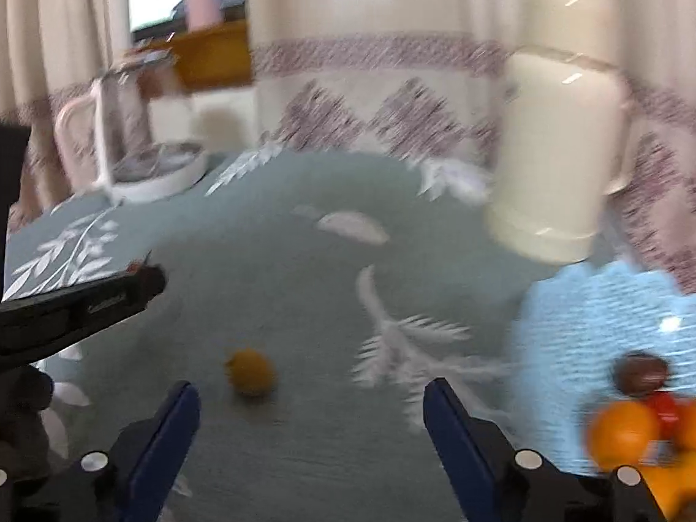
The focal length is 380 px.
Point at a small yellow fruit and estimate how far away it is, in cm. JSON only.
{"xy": [249, 372], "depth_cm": 20.4}
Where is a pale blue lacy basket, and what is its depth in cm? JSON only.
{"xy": [616, 304], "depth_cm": 19.3}
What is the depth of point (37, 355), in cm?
11.0
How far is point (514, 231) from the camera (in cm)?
30.9
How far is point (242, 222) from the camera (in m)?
0.375
